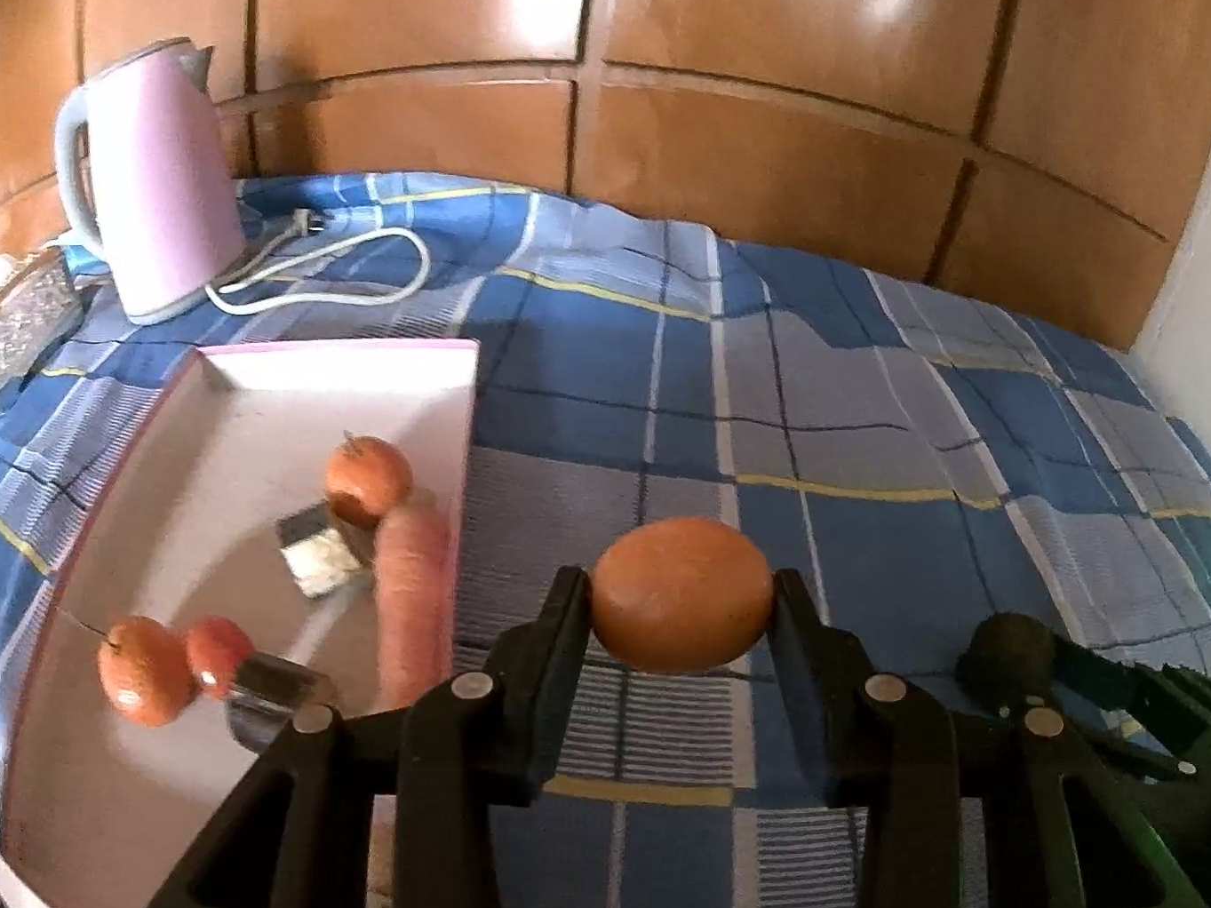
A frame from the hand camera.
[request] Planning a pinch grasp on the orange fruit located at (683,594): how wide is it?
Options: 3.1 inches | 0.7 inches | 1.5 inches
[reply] 1.5 inches
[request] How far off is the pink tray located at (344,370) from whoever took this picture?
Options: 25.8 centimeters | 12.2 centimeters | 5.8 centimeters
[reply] 25.8 centimeters
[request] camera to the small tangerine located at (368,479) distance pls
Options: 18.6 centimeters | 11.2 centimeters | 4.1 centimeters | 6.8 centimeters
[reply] 18.6 centimeters
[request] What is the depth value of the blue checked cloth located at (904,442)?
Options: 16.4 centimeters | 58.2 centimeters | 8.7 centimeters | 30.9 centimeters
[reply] 30.9 centimeters
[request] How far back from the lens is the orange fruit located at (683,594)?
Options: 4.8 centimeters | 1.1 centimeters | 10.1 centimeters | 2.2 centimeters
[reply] 10.1 centimeters
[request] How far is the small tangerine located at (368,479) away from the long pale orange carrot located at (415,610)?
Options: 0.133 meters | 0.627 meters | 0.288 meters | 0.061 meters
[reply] 0.061 meters
